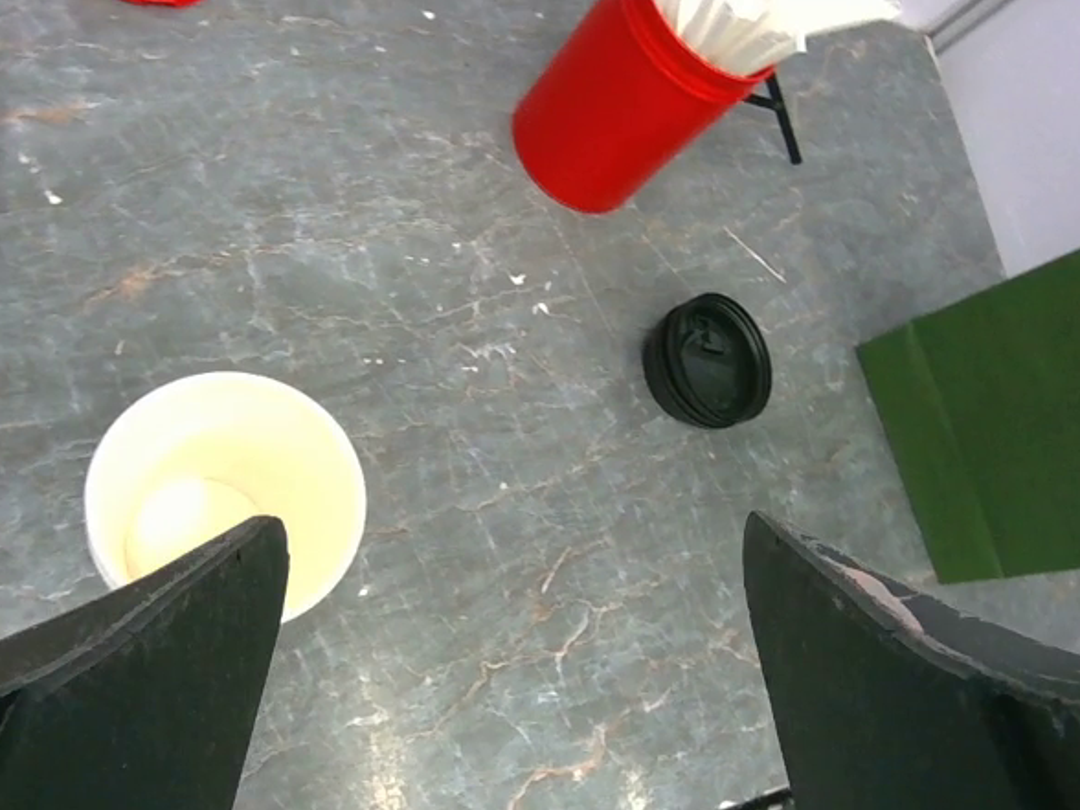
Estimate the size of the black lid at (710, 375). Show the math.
Real size: about 8.8 cm
Endpoints: (683, 305), (730, 424)
Size in the image = sqrt((730 - 683)^2 + (424 - 305)^2) = 128 px
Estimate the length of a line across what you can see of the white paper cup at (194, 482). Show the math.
Real size: about 9.3 cm
Endpoints: (91, 462), (365, 517)
Size in the image = sqrt((365 - 91)^2 + (517 - 462)^2) = 279 px
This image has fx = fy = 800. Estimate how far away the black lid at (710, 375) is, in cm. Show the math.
Distance = focal length * real size / size in the image = 800 * 8.8 / 128 = 55.0 cm
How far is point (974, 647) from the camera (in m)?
0.084
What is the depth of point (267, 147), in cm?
46.5
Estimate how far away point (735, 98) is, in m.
0.468
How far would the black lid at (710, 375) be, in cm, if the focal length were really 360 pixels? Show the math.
Distance = focal length * real size / size in the image = 360 * 8.8 / 128 = 24.8 cm
